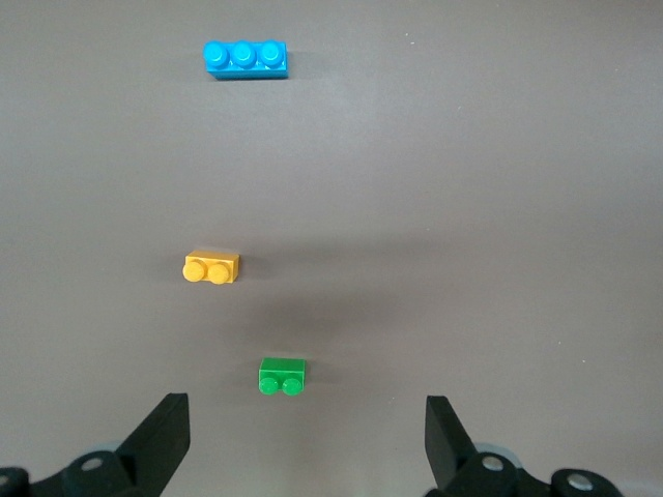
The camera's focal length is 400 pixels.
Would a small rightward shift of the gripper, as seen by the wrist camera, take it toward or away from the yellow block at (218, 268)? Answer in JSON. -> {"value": "away from"}
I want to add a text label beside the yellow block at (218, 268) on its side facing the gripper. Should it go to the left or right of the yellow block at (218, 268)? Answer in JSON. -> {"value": "right"}
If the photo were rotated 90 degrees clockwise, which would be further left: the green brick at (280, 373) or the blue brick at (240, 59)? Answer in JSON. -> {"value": "the green brick"}
